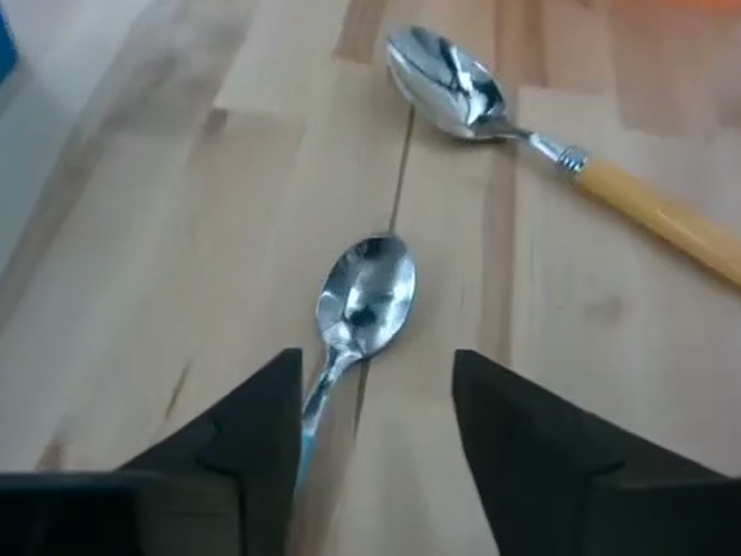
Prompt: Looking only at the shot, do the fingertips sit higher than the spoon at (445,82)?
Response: No

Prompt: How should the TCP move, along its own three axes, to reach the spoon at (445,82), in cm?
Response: Right 3.4 centimetres, up 6.3 centimetres, forward 12.2 centimetres

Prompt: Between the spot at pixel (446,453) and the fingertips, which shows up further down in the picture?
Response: The spot at pixel (446,453)

